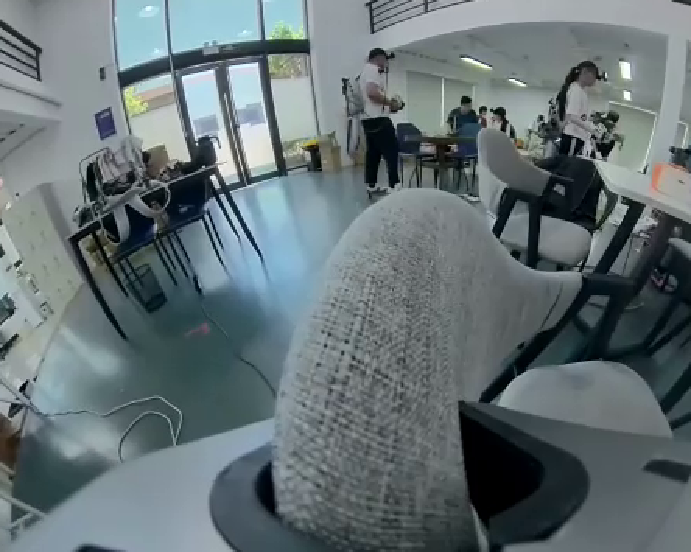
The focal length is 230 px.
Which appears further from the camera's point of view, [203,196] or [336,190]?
[336,190]

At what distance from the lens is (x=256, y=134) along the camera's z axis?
14.074 feet

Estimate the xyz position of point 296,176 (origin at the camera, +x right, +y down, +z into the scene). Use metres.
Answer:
(-1.022, -1.989, 4.597)

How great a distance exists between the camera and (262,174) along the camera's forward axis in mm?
4694

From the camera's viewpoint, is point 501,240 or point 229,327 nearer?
point 501,240

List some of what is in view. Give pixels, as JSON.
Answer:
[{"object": "woven backrest", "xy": [392, 350]}]

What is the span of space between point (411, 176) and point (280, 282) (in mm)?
2452

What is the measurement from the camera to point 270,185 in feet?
13.746

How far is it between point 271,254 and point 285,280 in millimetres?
445

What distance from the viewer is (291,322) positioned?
1.193m

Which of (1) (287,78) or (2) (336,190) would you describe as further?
(1) (287,78)

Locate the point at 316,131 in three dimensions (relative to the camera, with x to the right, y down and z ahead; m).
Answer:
(-0.716, -3.134, 4.750)

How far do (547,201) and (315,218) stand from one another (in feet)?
6.609

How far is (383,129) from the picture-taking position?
231.9 centimetres

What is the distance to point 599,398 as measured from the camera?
242mm

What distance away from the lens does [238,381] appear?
0.934m

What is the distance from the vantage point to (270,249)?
1.963 metres

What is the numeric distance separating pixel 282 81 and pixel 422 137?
3.544 m
